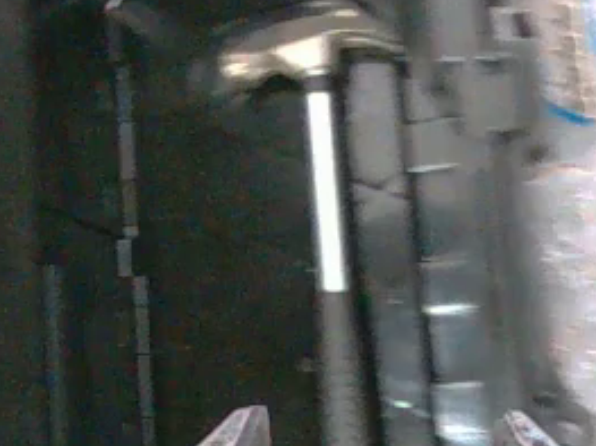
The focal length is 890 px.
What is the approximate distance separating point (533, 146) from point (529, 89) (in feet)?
0.053

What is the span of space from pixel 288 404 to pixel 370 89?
140mm

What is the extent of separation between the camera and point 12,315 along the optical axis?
0.854ft

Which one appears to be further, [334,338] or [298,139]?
[298,139]

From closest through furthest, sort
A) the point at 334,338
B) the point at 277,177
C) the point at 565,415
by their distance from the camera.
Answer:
the point at 565,415 < the point at 334,338 < the point at 277,177

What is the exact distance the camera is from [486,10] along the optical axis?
266mm

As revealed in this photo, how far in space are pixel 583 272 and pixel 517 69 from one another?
11.5 cm

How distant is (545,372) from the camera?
0.775 feet

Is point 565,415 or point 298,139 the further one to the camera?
point 298,139

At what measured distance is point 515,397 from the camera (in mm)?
235

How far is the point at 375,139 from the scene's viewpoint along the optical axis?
0.388 metres

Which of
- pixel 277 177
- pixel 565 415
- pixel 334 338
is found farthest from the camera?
pixel 277 177

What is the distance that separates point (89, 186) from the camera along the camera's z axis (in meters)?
0.402

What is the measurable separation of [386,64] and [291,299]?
0.110 metres

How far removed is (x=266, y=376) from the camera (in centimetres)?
37.8

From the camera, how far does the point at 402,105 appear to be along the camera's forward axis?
38.7cm

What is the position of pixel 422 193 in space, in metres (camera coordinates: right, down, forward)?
(0.053, -0.012, 0.374)

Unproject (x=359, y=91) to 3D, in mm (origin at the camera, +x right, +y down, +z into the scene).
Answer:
(28, -57, 396)

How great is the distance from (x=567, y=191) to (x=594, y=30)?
0.222ft

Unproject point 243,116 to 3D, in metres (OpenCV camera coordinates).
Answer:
(-0.023, -0.047, 0.411)

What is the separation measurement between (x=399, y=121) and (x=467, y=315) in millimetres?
90

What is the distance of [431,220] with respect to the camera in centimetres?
37.0
